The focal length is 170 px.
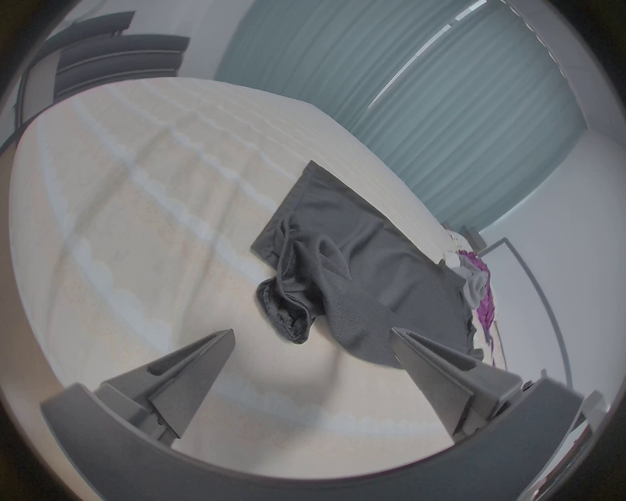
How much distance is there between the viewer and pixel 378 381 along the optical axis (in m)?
0.131

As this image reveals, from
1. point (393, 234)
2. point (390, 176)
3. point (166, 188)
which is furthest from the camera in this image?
point (390, 176)

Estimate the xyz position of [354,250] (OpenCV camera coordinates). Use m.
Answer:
(0.054, 0.000, 0.212)

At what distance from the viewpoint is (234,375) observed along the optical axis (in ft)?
0.265

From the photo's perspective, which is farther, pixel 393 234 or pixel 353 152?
pixel 353 152

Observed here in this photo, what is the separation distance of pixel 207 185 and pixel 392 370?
0.264 m

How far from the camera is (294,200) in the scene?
0.199 m

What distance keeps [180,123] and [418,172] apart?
5.593 feet

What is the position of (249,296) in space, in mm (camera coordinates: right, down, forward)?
(-45, 33, 115)

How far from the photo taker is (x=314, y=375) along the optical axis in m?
0.107

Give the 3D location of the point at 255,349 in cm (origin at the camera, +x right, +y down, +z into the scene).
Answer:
(-3.7, 6.4, 9.7)

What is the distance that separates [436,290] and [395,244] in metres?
0.153

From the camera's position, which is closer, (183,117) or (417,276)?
(183,117)

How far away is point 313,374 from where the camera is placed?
0.351 ft

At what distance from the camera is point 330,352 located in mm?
124

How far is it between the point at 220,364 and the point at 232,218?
4.50 inches

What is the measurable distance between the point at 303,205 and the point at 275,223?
0.181 feet

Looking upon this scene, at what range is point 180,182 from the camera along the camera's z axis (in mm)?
125

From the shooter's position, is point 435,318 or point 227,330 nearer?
point 227,330

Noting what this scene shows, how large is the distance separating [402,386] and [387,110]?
1682mm

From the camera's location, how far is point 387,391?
0.423ft

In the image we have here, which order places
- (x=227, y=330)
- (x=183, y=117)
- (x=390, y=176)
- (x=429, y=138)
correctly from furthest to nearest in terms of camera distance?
(x=429, y=138) → (x=390, y=176) → (x=183, y=117) → (x=227, y=330)

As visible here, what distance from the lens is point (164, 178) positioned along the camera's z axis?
0.381 ft
